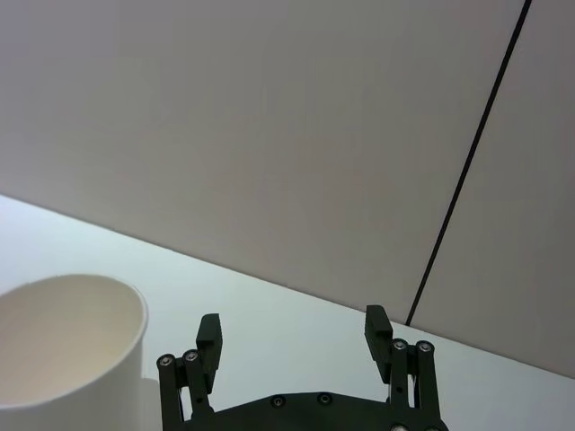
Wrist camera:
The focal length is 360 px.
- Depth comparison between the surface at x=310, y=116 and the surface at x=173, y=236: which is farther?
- The surface at x=173, y=236 is the more distant one.
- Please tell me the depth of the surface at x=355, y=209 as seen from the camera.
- Looks like 0.331 m.
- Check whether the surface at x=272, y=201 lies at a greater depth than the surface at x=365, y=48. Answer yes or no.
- Yes.
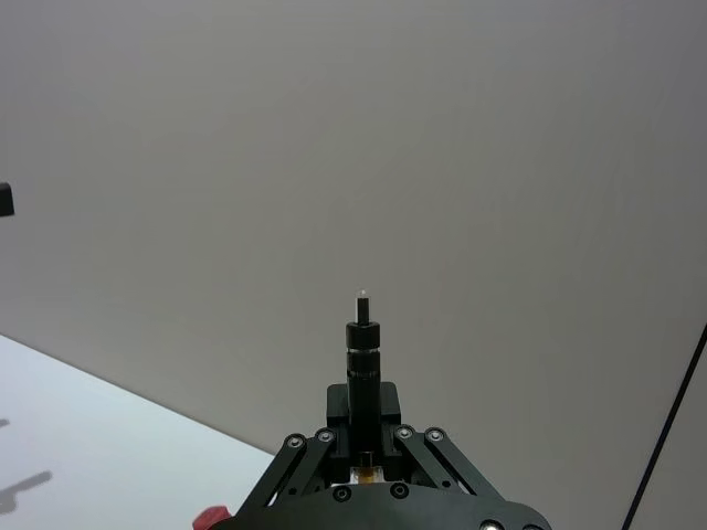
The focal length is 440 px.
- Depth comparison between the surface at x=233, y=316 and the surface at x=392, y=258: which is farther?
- The surface at x=233, y=316 is the more distant one.
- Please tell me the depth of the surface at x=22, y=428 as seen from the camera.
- Looks like 0.391 m.
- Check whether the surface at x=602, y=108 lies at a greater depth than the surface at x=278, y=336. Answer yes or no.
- No.
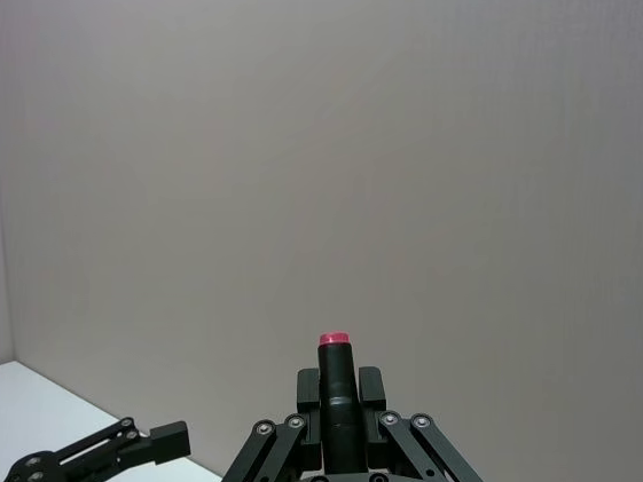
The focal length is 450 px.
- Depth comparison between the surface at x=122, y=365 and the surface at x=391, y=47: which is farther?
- The surface at x=122, y=365 is the more distant one.
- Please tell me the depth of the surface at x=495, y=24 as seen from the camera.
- Looks like 0.262 m.
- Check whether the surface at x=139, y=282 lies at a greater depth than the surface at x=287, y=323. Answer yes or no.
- Yes.
